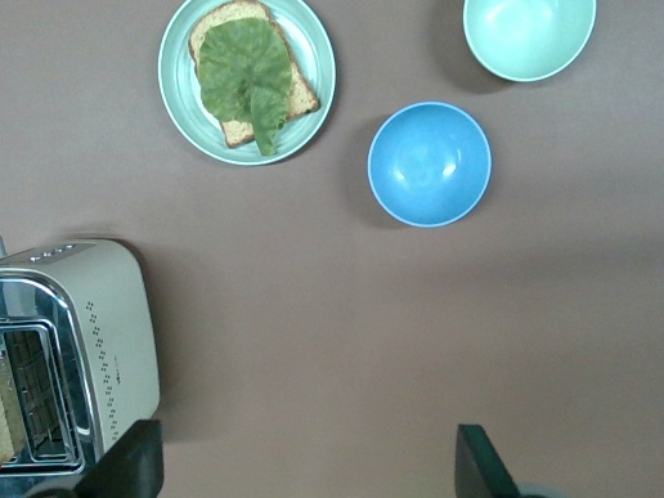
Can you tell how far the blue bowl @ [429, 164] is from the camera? 58.3 cm
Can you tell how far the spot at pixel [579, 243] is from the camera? 61.0 cm
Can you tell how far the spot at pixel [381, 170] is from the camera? 57.1 cm
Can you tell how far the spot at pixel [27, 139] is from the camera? 60.7 cm
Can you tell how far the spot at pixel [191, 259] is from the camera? 63.1 cm
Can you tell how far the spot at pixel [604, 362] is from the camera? 63.9 cm
